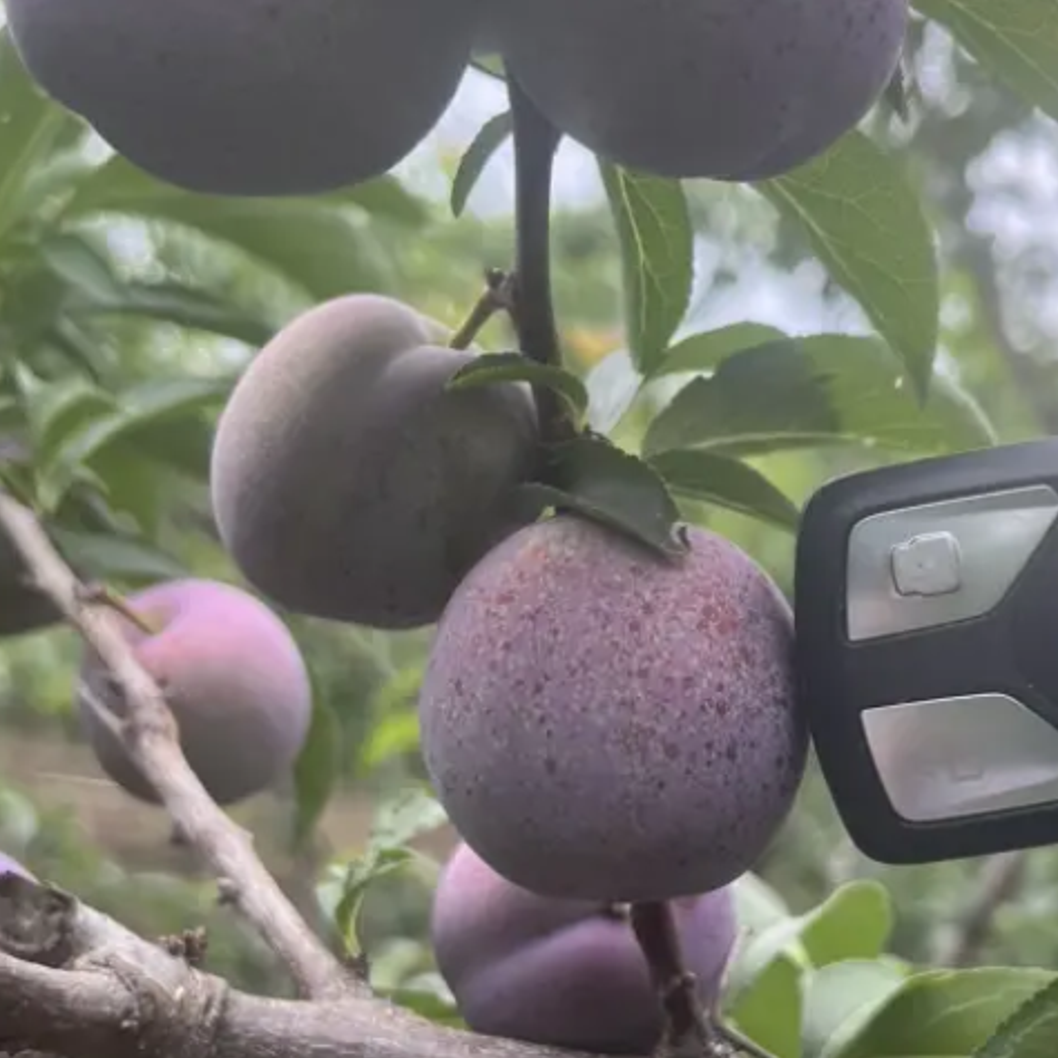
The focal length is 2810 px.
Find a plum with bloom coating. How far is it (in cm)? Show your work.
Location: (617, 713)
Edges: (454, 597), (780, 826)
Apparent size = √((780 - 454)² + (826 - 597)²) = 398 px
Real size ≈ 3.9 cm
Depth = focal length × real size / apparent size = 2810 × 3.9 / 398 = 27.5 cm
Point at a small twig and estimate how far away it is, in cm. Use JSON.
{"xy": [166, 755], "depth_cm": 38.6}
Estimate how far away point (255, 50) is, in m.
0.244
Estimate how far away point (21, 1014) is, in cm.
27.5
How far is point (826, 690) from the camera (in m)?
0.296
